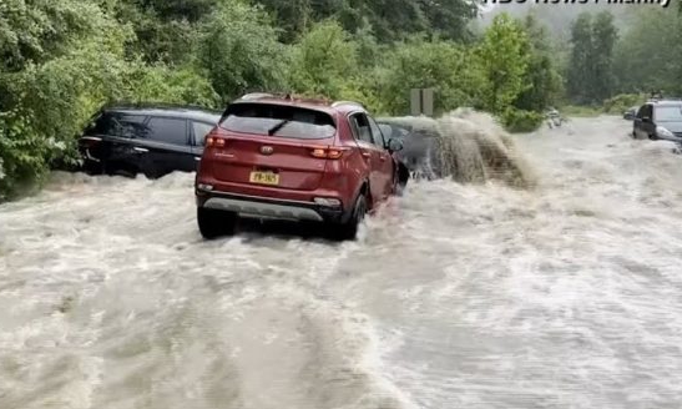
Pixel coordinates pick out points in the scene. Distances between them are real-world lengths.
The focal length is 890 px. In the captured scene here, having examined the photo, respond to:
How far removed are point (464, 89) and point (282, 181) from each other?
2914cm

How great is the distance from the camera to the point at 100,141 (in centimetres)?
1432

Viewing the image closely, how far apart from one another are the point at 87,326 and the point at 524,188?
455 inches

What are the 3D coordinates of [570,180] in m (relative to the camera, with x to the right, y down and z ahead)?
(4.72, -0.50, 18.53)

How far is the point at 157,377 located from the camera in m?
5.45

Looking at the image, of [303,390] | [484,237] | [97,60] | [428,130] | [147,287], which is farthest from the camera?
[428,130]

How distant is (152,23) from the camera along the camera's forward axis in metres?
28.1

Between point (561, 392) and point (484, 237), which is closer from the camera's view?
point (561, 392)

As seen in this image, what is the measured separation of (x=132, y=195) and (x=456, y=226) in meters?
4.77

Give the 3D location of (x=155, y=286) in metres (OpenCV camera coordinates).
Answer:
(-1.63, 0.72, 7.78)

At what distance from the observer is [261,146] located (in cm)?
965

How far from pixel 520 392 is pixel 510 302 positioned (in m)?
2.30

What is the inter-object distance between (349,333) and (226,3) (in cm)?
2674

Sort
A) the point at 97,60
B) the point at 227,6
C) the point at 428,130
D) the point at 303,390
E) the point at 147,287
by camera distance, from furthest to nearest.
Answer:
the point at 227,6
the point at 428,130
the point at 97,60
the point at 147,287
the point at 303,390

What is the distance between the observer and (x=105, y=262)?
865 centimetres

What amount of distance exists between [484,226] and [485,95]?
30.0 metres

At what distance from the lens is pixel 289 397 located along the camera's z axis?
5.18 m

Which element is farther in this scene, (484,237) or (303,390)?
(484,237)

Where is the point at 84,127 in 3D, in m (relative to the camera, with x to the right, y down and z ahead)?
(-4.17, -1.25, 14.40)

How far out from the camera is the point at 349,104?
1092 cm

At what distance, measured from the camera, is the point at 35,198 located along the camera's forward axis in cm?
1297

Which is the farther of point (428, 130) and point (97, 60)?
point (428, 130)

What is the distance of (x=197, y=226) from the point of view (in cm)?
1086
